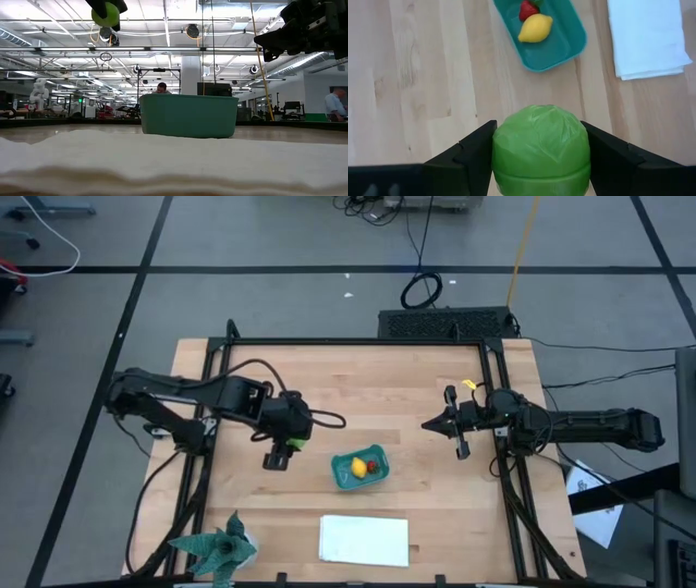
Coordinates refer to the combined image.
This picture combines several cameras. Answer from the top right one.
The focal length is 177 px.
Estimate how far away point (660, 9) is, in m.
0.295
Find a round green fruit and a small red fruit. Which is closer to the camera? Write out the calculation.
Round green fruit: at (542, 147), depth ~ 7.2 cm
Small red fruit: at (527, 10), depth ~ 28.9 cm
Depths: 7.2 < 28.9
Closer to the camera: round green fruit
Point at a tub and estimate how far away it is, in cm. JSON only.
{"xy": [566, 49], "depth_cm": 31.0}
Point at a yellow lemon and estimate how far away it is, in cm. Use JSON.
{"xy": [535, 28], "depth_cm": 27.8}
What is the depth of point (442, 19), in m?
0.329
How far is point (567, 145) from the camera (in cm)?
7.3
